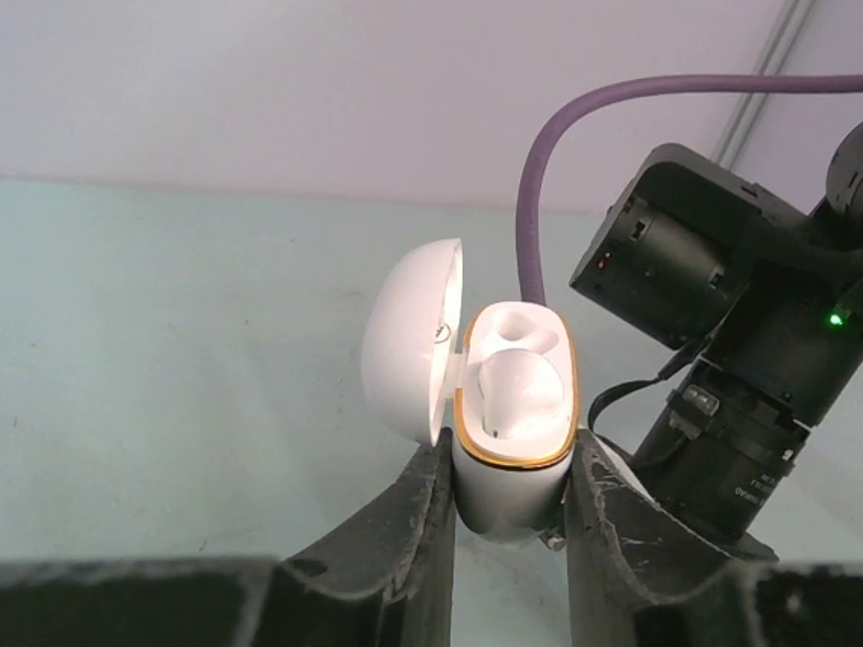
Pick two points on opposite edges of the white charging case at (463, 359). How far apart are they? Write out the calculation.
Physical span: about 4.9 cm
Opposite edges: (392, 272), (562, 481)
Span in pixels = sqrt((562 - 392)^2 + (481 - 272)^2) = 269 px
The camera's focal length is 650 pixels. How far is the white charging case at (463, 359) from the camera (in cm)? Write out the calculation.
Distance = focal length * physical span / span in pixels = 650 * 4.9 / 269 = 11.8 cm
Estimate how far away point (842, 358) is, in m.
0.25
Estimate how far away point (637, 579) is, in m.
0.07
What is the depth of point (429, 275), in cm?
12.0
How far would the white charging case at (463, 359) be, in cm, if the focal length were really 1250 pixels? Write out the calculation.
Distance = focal length * physical span / span in pixels = 1250 * 4.9 / 269 = 22.8 cm
